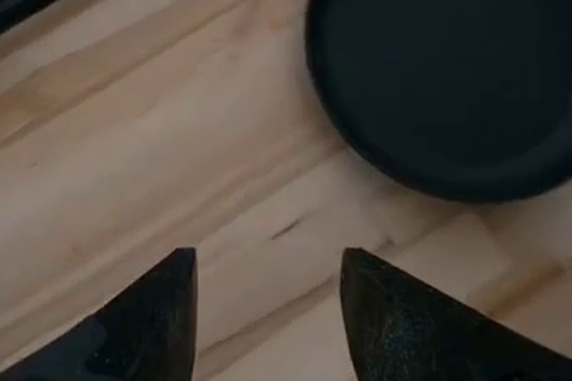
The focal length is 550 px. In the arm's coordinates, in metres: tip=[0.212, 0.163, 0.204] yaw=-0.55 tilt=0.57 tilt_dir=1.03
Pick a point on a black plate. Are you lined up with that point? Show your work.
Black plate: at (472, 26)
Going straight down, the gripper lands at: (248, 300)
Offset right in the image ≈ 0.141 m
Offset up in the image ≈ 0.166 m
Image right, in the arm's axes = (cos(yaw), sin(yaw)) = (cos(-0.55), sin(-0.55)) = (0.853, -0.523)
Image up, in the arm's axes = (-sin(yaw), cos(yaw)) = (0.523, 0.853)
Move = offset right × image right + offset up × image up = 0.141 × (0.853, -0.523) + 0.166 × (0.523, 0.853) = (0.207, 0.068) m
Target = tip + move = (0.212, 0.163) + (0.207, 0.068) = (0.419, 0.231) m
Distance to move = √(0.207² + 0.068²) = 0.218 m
Lined up (within 0.02 m)? 0.218 ≥ 0.02, so no
